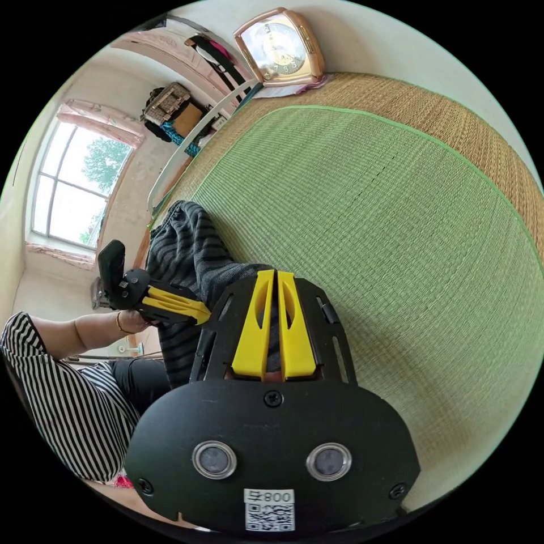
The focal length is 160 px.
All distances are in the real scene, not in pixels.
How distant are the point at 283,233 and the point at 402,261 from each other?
17.3 cm

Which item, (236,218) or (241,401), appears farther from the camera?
(236,218)

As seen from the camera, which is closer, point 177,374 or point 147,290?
point 147,290

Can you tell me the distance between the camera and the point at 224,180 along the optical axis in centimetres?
37.0

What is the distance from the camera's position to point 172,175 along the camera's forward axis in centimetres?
204.5

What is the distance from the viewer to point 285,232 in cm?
24.2

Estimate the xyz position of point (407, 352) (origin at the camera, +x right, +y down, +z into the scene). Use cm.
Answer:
(15.0, 8.5, 12.8)

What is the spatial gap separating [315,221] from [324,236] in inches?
1.10

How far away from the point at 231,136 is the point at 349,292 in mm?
625

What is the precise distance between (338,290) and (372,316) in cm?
5.2

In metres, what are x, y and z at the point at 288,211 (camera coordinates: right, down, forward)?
(0.024, -0.107, 0.247)

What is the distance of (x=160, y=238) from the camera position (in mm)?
366

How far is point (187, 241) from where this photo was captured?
12.88 inches

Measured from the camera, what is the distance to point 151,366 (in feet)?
1.207

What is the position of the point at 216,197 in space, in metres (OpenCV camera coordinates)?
(-0.150, -0.208, 0.373)

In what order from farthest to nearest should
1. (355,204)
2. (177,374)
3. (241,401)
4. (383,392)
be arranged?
(177,374), (355,204), (383,392), (241,401)

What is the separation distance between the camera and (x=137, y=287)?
0.187 metres

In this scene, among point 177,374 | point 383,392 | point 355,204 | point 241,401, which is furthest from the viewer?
point 177,374

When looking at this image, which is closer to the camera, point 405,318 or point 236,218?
point 405,318

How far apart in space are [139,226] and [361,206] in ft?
11.551

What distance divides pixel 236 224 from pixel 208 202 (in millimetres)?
166

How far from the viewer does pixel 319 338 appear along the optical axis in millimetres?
71

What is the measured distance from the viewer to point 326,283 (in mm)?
196
